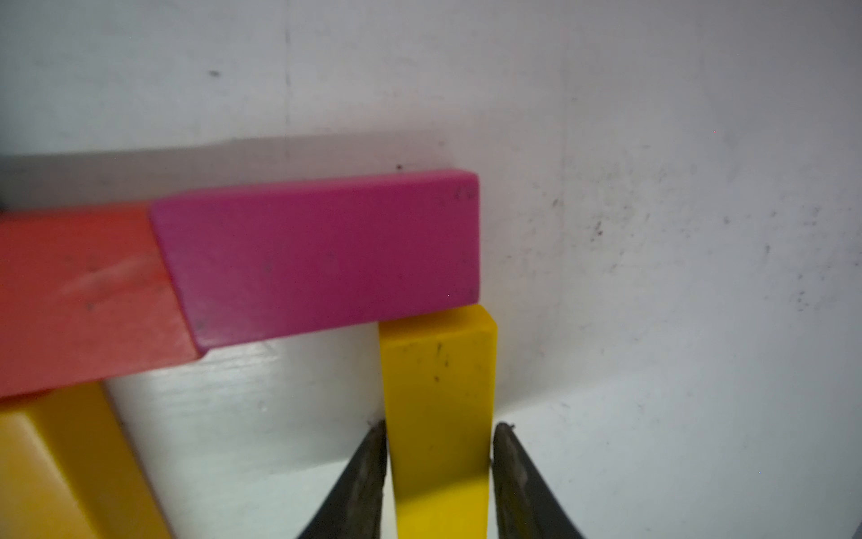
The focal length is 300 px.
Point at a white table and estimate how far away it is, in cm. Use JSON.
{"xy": [653, 187], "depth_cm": 8.1}
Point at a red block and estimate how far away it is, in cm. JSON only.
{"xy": [79, 293], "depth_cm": 4.3}
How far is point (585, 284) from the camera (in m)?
0.086
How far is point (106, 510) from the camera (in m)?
0.065
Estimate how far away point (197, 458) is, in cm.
7.4
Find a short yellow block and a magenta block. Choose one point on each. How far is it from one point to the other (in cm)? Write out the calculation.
Short yellow block: pixel (438, 364), depth ≈ 6.6 cm
Magenta block: pixel (321, 251), depth ≈ 5.0 cm
Gap across the image ≈ 3.0 cm
Depth gap = 6.6 - 5.0 = 1.6 cm
Straight-line distance = √(gap across the image² + depth gap²) = √(3.0² + 1.6²) = 3.4 cm
